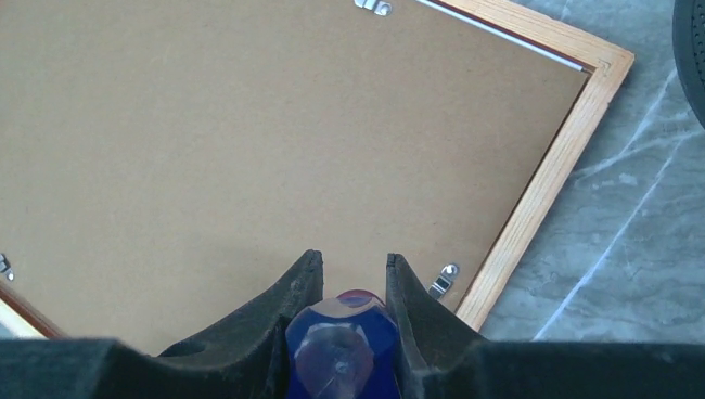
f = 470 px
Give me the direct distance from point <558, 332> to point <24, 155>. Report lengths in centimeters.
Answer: The segment joining point <558, 332> and point <24, 155> has a length of 38.2cm.
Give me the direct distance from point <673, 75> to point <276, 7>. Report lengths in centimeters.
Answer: The segment joining point <673, 75> and point <276, 7> has a length of 22.7cm.
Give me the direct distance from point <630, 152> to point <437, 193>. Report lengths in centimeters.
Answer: The segment joining point <630, 152> and point <437, 193> has a length of 10.1cm.
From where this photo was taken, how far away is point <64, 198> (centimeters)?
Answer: From the lens, point <64, 198> is about 34.1cm away.
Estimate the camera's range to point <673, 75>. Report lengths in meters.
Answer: Point <673, 75> sits 0.231m from the camera.
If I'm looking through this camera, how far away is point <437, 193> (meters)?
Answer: Point <437, 193> is at a depth of 0.255m.
